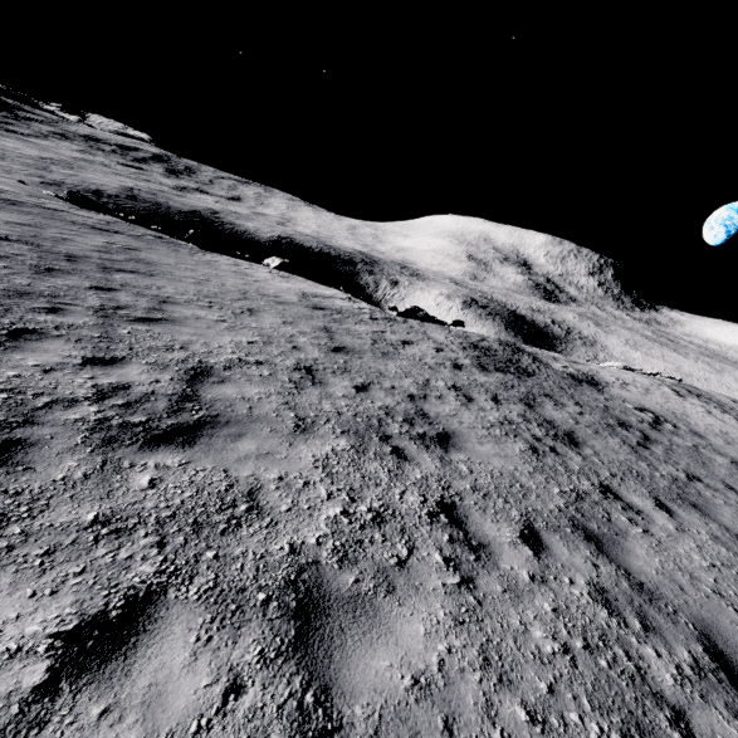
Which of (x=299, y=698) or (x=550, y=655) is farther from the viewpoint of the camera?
(x=550, y=655)

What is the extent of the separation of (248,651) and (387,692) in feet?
2.82

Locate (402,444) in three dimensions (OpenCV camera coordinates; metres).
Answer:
(0.51, 1.14, 6.00)

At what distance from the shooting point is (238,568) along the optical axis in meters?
2.87

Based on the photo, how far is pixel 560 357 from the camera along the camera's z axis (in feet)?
74.1

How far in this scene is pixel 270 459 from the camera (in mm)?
4436

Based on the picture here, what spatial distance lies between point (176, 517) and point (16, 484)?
1.12 m

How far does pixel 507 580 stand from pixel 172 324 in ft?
23.1

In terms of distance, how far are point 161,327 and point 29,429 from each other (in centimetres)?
409

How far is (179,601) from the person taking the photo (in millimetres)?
2498

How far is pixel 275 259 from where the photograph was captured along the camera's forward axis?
2185 centimetres

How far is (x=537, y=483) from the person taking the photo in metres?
6.25

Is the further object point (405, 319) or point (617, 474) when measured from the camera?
point (405, 319)

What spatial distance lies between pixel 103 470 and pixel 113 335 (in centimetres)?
370

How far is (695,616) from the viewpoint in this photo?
4.18 meters

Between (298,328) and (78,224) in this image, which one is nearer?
(298,328)

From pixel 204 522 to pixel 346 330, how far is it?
9514 mm

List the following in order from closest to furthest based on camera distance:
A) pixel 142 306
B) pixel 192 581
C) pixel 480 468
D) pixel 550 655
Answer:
1. pixel 192 581
2. pixel 550 655
3. pixel 480 468
4. pixel 142 306

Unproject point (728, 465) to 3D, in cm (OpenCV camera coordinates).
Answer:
(1028, 277, 1107)

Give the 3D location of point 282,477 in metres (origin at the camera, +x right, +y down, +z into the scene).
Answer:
(-0.90, 1.13, 4.17)

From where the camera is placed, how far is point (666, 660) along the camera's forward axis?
3.38m

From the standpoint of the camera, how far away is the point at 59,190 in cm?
7115

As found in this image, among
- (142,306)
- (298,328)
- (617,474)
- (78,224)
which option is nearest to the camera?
(617,474)
